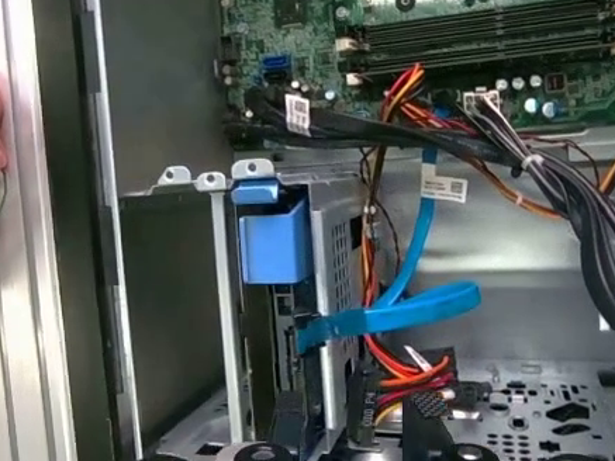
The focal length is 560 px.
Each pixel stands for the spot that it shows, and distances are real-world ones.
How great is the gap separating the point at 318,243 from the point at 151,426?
0.117m

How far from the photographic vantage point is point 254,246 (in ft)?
0.709

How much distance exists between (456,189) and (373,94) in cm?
8.5

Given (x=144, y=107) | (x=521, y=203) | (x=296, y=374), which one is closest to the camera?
(x=296, y=374)

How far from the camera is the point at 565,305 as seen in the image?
330 millimetres

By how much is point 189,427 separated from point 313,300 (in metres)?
0.095

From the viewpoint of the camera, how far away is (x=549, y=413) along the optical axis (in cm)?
29.1

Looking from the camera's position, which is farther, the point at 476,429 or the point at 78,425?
the point at 476,429

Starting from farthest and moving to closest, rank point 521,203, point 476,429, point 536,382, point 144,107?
point 536,382 → point 521,203 → point 476,429 → point 144,107

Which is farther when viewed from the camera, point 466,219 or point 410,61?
point 466,219

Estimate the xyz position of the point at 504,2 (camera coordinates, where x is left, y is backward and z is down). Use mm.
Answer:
(-111, -303, -128)

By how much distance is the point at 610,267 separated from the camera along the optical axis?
213 millimetres

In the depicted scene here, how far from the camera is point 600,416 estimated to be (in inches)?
11.11

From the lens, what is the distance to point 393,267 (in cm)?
35.1

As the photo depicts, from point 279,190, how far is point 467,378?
192 millimetres

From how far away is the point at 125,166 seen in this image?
0.232 meters

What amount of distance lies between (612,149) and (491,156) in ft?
0.285

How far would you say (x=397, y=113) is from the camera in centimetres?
28.5

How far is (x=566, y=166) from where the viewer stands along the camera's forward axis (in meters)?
0.252

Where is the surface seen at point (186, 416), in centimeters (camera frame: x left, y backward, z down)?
(6.1, -28.7, 9.4)

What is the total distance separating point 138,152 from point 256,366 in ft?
0.343

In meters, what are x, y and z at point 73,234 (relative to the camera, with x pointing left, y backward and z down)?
(0.092, -0.221, 0.001)

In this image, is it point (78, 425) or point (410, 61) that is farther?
point (410, 61)
